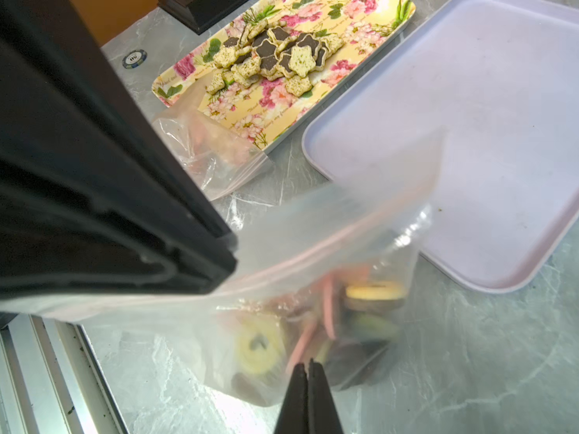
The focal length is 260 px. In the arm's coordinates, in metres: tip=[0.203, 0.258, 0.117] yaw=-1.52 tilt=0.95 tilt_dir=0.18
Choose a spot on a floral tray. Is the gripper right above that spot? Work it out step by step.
Floral tray: at (260, 111)
Going straight down, the gripper lands at: (335, 375)
Gap right in the picture ~ -0.076 m
Gap up in the picture ~ 0.255 m
Picture right, in the arm's axes = (cos(yaw), sin(yaw)) = (cos(-1.52), sin(-1.52)) = (0.051, -0.999)
Picture up, in the arm's axes = (-sin(yaw), cos(yaw)) = (0.999, 0.051)
Move = gap right * picture right + gap up * picture up = -0.076 * (0.051, -0.999) + 0.255 * (0.999, 0.051) = (0.251, 0.089) m
Goal = tip + move = (0.203, 0.258) + (0.251, 0.089) = (0.454, 0.347) m
Length of the move = sqrt(0.251**2 + 0.089**2) = 0.266 m
Lined up (within 0.02 m)? 0.266 >= 0.02, so no
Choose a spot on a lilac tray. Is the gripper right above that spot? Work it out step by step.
Lilac tray: at (541, 83)
Going straight down, the gripper lands at: (335, 375)
Gap right in the picture ~ 0.211 m
Gap up in the picture ~ 0.237 m
Picture right, in the arm's axes = (cos(yaw), sin(yaw)) = (cos(-1.52), sin(-1.52)) = (0.051, -0.999)
Picture up, in the arm's axes = (-sin(yaw), cos(yaw)) = (0.999, 0.051)
Move = gap right * picture right + gap up * picture up = 0.211 * (0.051, -0.999) + 0.237 * (0.999, 0.051) = (0.248, -0.199) m
Goal = tip + move = (0.203, 0.258) + (0.248, -0.199) = (0.451, 0.059) m
Length of the move = sqrt(0.248**2 + (-0.199)**2) = 0.318 m
Lined up (within 0.02 m)? 0.318 >= 0.02, so no
